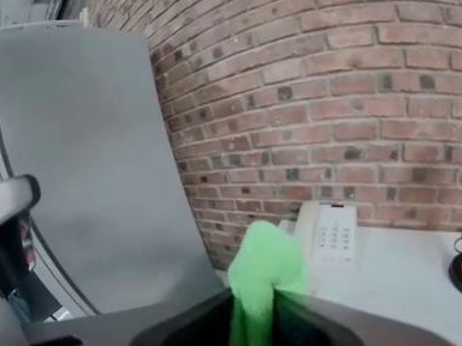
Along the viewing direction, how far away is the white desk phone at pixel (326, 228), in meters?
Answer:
~0.462 m
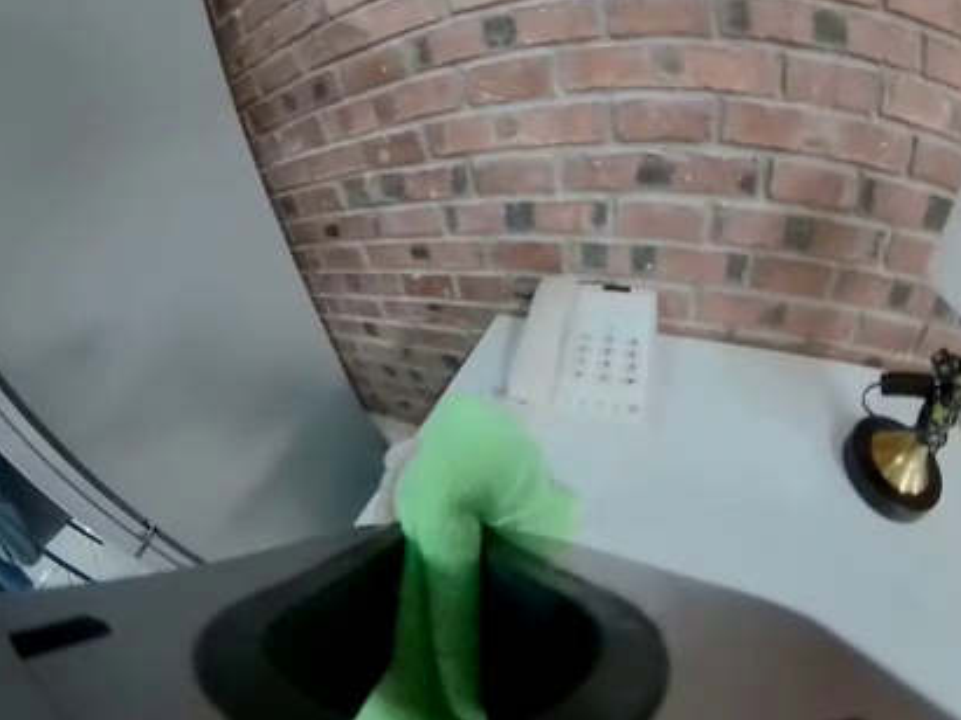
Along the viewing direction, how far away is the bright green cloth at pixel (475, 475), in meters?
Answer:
~0.097 m
